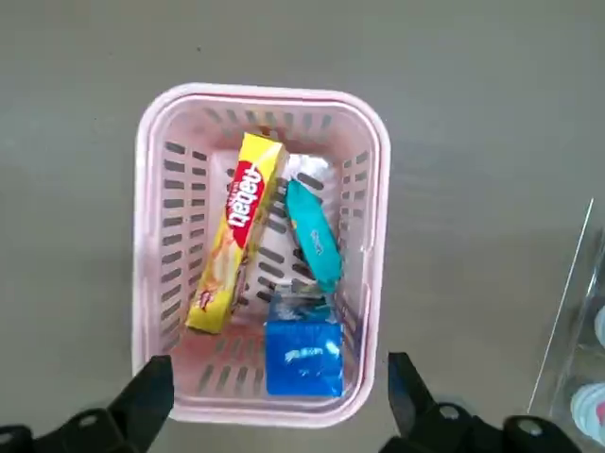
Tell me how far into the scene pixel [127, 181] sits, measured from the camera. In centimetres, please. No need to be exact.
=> 43 centimetres
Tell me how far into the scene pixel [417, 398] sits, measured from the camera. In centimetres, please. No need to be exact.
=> 10 centimetres
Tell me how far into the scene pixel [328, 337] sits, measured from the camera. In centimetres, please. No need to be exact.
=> 27 centimetres
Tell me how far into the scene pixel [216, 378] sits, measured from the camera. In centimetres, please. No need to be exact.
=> 35 centimetres
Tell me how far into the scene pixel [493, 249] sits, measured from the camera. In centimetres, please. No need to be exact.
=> 45 centimetres
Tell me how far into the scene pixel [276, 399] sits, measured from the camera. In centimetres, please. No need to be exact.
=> 32 centimetres
